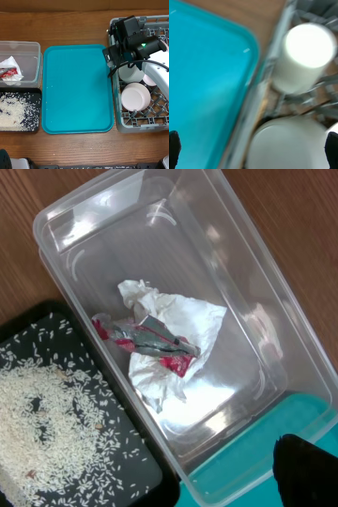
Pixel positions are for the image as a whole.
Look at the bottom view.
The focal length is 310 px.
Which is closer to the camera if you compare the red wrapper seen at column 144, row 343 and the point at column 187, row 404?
Looks like the red wrapper seen at column 144, row 343.
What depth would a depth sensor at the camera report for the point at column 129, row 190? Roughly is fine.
32 centimetres from the camera.
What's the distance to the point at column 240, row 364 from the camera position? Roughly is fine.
The camera is 41 centimetres from the point at column 240, row 364.
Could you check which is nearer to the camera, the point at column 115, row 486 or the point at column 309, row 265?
That's the point at column 115, row 486.
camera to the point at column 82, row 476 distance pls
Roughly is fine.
I'd estimate 35 centimetres.
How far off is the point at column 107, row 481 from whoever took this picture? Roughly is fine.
I'd estimate 36 centimetres.
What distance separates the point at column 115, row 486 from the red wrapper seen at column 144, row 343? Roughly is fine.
20 centimetres or so.
